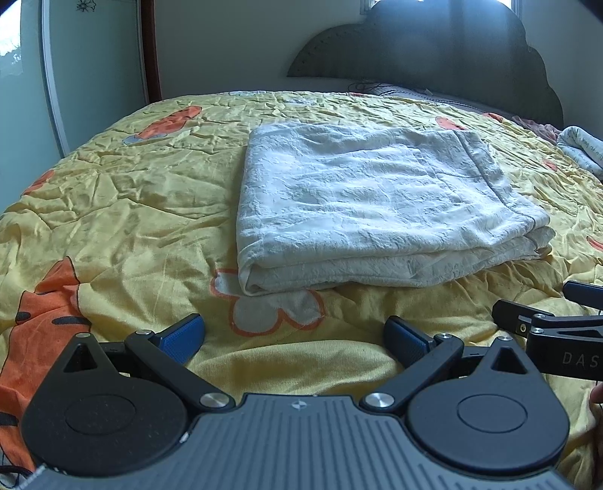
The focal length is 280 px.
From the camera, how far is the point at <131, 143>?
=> It's about 0.371 m away.
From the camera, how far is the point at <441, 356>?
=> It's about 0.081 m away.
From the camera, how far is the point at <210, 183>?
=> It's about 0.267 m away.
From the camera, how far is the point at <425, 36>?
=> It's about 1.077 m away.
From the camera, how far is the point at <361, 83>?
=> It's about 1.250 m away.
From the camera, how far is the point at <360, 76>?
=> It's about 1.261 m away.
